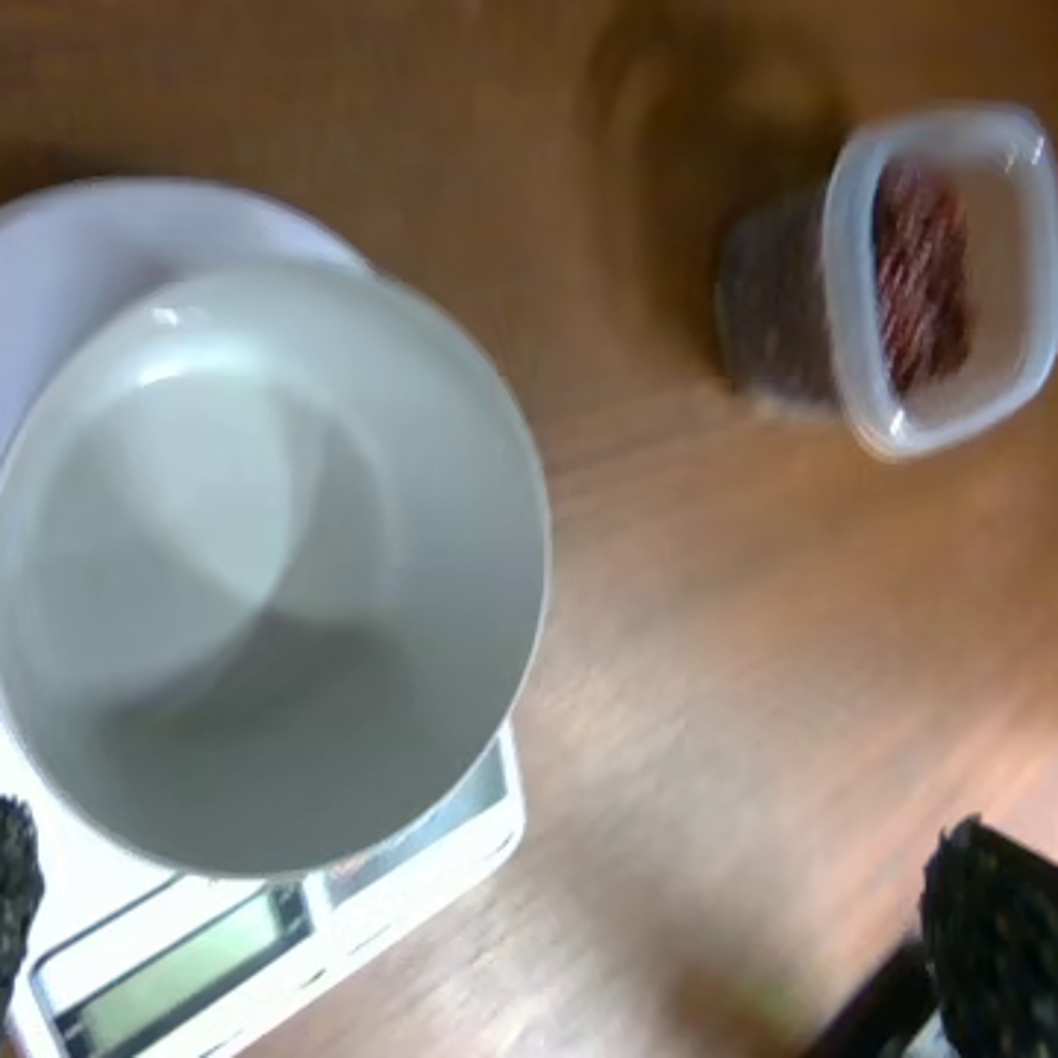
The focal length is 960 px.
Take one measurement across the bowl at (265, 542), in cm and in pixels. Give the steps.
Real span: about 11.7 cm
Edges: (264, 268), (264, 874)
Span in pixels = 874 - 268 = 606 px
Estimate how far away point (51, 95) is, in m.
0.23
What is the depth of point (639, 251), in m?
0.35
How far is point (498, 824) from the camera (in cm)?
30.9
